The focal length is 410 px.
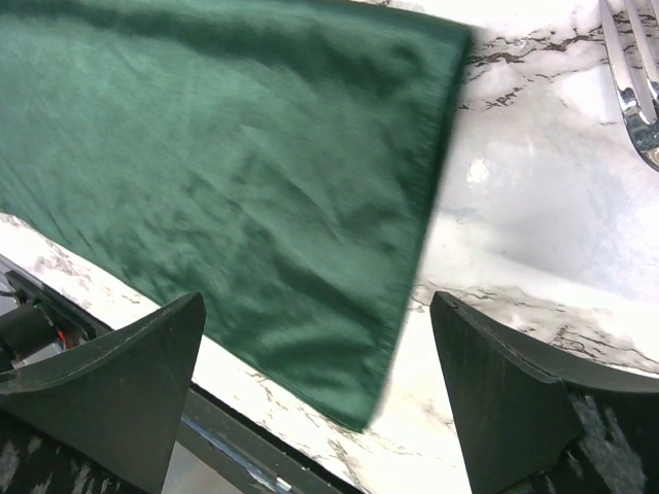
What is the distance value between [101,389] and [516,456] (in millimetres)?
88

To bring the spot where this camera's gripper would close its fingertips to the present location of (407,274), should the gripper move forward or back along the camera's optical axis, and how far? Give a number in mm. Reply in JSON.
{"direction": "forward", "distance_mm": 46}

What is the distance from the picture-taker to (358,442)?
28.1 cm

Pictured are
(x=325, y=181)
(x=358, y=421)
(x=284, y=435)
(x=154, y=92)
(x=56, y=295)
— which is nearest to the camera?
(x=325, y=181)

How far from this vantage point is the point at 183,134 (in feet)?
0.799

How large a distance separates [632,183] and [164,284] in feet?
1.042

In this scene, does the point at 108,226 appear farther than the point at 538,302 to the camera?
Yes

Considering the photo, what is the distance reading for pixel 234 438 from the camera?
0.401 meters

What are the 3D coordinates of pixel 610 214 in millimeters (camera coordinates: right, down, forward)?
(96, -12, 138)

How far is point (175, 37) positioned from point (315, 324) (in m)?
0.177

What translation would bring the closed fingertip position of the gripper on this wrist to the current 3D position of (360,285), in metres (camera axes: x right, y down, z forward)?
(0.021, 0.000, 0.066)

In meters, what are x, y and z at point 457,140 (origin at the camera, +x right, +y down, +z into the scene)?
(0.048, -0.042, 0.155)

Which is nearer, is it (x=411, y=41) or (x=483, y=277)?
(x=411, y=41)

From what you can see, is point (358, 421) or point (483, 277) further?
point (358, 421)

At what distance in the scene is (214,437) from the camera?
0.426m

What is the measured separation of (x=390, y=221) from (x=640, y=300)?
0.099 metres

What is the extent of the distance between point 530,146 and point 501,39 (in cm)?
3.7

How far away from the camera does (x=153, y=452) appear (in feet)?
0.354

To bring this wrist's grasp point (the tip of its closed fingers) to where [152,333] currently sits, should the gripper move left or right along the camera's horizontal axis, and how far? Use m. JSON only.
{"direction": "left", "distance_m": 0.042}

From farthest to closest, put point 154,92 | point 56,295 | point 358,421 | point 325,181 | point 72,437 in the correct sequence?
point 56,295 > point 358,421 > point 154,92 > point 325,181 > point 72,437

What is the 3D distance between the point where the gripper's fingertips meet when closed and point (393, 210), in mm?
60

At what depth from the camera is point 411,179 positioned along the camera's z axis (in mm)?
171

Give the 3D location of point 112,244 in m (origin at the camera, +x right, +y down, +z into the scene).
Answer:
(-0.195, -0.004, 0.356)

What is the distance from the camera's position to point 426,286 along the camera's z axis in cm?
19.3

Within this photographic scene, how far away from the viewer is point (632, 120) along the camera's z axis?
120 mm

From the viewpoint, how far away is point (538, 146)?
14.1 centimetres

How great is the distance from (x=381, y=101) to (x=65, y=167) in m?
0.315
